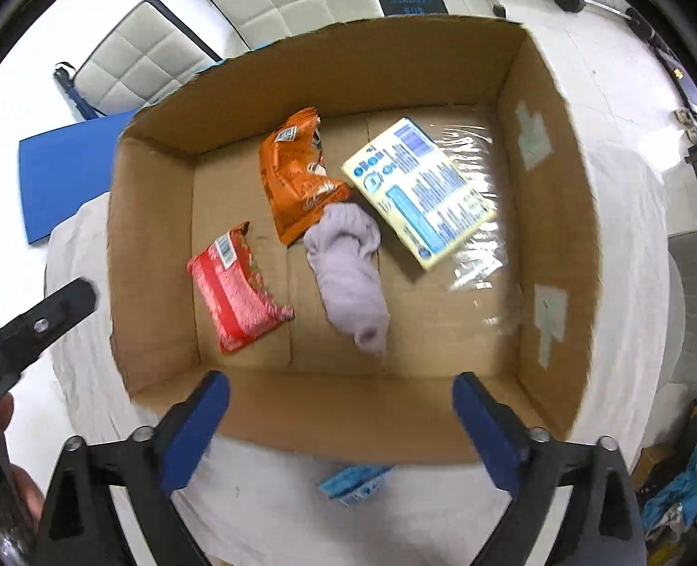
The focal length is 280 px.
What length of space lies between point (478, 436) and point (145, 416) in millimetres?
458

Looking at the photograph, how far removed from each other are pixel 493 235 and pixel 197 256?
0.267m

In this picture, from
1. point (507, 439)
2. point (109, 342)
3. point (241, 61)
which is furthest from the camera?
point (109, 342)

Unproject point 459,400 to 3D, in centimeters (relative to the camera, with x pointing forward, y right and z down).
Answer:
(9.8, 4.4, 4.5)

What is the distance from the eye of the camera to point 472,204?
0.164m

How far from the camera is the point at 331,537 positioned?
0.818ft

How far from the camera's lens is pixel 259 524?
0.902ft

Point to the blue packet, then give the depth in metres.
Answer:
(355, 480), 0.233 metres

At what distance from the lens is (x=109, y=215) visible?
0.177m

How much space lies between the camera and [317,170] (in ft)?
0.751

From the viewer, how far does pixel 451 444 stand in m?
0.130

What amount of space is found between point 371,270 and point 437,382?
0.103 metres

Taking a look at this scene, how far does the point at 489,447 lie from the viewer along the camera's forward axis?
71 mm

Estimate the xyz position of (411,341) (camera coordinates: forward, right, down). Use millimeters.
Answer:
(224, 52, 47)

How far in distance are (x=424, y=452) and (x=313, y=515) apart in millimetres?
244

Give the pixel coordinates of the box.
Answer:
(153, 238)

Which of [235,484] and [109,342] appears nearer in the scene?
[235,484]

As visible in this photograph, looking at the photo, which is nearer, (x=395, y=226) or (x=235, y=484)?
(x=395, y=226)

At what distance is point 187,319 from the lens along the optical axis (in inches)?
10.54
